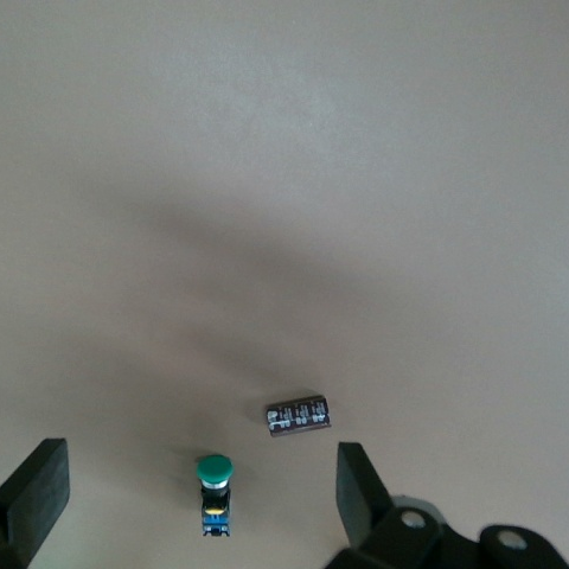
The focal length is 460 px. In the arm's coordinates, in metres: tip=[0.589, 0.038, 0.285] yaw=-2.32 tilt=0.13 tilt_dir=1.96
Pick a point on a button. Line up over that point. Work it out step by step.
Button: pixel (212, 488)
Spot straight below the gripper: (239, 278)
Error right in the picture ≈ -0.030 m
Error up in the picture ≈ -0.215 m
Picture right, in the arm's axes = (cos(yaw), sin(yaw)) = (cos(-2.32), sin(-2.32)) = (-0.681, -0.732)
Picture up, in the arm's axes = (-sin(yaw), cos(yaw)) = (0.732, -0.681)
Move = error right × picture right + error up × picture up = -0.030 × (-0.681, -0.732) + (-0.215) × (0.732, -0.681) = (-0.137, 0.168) m
Goal = tip + move = (0.589, 0.038) + (-0.137, 0.168) = (0.452, 0.206) m
Distance to move = √((-0.137)² + 0.168²) = 0.217 m
Already lined up (within 0.02 m)? 0.217 ≥ 0.02, so no
